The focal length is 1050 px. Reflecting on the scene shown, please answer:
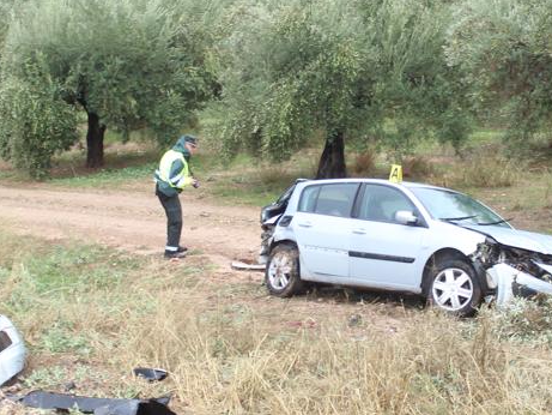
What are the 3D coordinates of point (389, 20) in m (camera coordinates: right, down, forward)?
(2.34, -3.82, 21.34)

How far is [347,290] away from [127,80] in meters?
14.8

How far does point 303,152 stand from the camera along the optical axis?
2636 centimetres

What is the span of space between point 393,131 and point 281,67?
2.67m

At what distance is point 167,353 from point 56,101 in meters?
17.1

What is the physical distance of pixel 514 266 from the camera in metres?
10.5

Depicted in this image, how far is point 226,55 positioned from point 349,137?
199 inches

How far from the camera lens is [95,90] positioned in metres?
26.0

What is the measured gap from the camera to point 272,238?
1266 cm

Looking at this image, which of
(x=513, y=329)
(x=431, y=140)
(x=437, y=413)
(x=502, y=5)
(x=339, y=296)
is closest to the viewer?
(x=437, y=413)

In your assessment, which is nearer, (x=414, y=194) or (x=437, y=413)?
(x=437, y=413)

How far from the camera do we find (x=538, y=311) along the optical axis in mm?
8318

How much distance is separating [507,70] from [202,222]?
6179 mm

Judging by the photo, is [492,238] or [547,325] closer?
[547,325]

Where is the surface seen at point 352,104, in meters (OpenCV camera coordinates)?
(1.56, -2.08, 21.16)

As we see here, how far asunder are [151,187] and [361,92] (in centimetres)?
548

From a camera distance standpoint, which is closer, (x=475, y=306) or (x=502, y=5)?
(x=475, y=306)

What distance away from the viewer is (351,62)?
2048cm

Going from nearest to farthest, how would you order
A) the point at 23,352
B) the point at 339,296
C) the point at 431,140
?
the point at 23,352 < the point at 339,296 < the point at 431,140

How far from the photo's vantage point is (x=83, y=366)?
1007cm

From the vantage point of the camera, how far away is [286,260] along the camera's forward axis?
1245cm

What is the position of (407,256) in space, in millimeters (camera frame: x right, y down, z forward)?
(1417, 519, 11214)

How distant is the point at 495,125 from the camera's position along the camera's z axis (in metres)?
21.8
